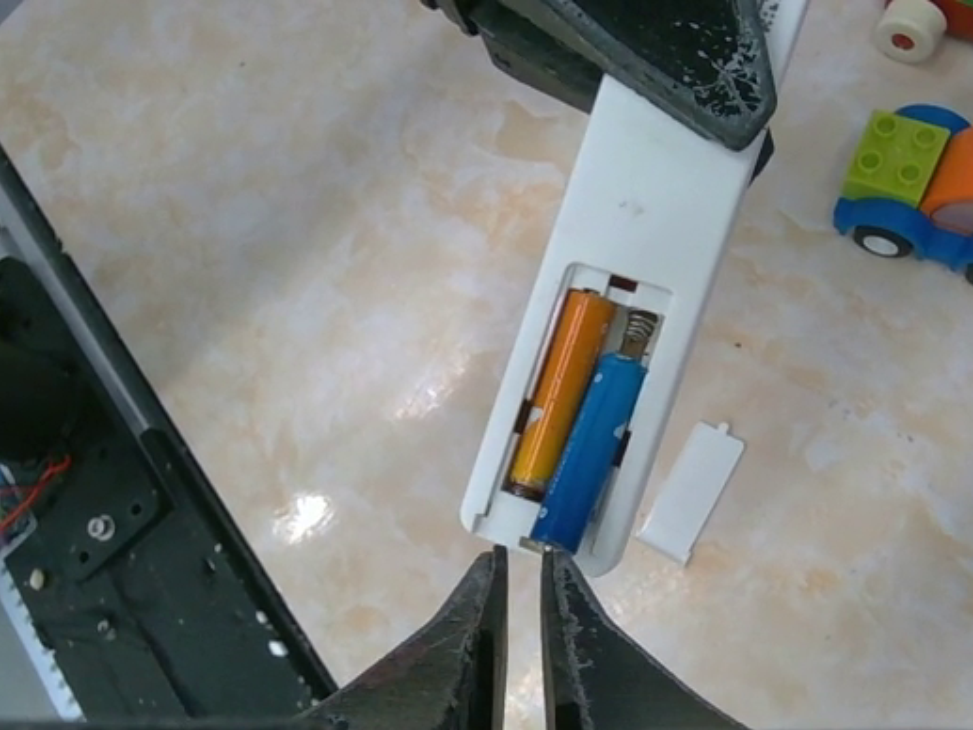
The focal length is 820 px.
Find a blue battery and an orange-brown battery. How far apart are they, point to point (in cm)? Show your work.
Blue battery: pixel (582, 475), depth ≈ 16.8 cm
Orange-brown battery: pixel (588, 309), depth ≈ 17.0 cm
Difference in the image plane ≈ 3.4 cm
Depth difference = 17.0 − 16.8 = 0.2 cm
Total distance = √(difference in the image plane² + depth difference²) = √(3.4² + 0.2²) = 3.4 cm
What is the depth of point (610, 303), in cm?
17.2
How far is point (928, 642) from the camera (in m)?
0.332
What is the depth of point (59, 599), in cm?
43.9
